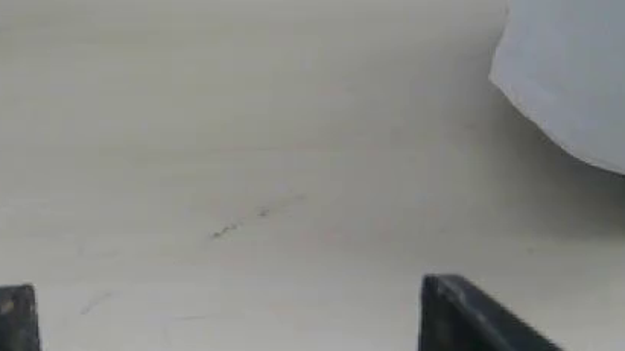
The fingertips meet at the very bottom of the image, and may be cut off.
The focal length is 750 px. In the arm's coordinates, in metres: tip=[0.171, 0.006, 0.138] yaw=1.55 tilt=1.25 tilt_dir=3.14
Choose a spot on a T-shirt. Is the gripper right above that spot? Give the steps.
T-shirt: at (624, 3)
Spot straight below the gripper: below the image
Gap right in the image ~ 0.165 m
Gap up in the image ~ 0.206 m
Image right, in the arm's axes = (cos(yaw), sin(yaw)) = (cos(1.55), sin(1.55)) = (0.021, 1.000)
Image up, in the arm's axes = (-sin(yaw), cos(yaw)) = (-1.000, 0.021)
Move = gap right * image right + gap up * image up = 0.165 * (0.021, 1.000) + 0.206 * (-1.000, 0.021) = (-0.203, 0.169) m
New position = tip + move = (0.171, 0.006) + (-0.203, 0.169) = (-0.032, 0.175) m
Length of the move = sqrt((-0.203)**2 + 0.169**2) = 0.264 m
Lined up (within 0.02 m)? 0.264 >= 0.02, so no
